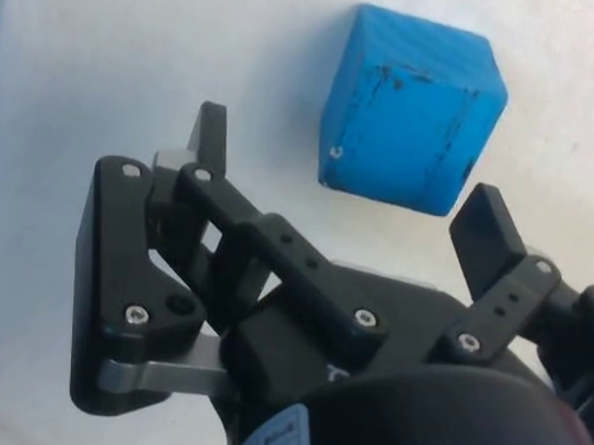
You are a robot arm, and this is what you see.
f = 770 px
Is the blue cube small enough across to fit a 13 centimetres opening? Reply YES or NO.
YES
Find the distance between the blue cube and the camera. Give it in centimeters. Round it. Don't use digits.
twenty-five centimetres
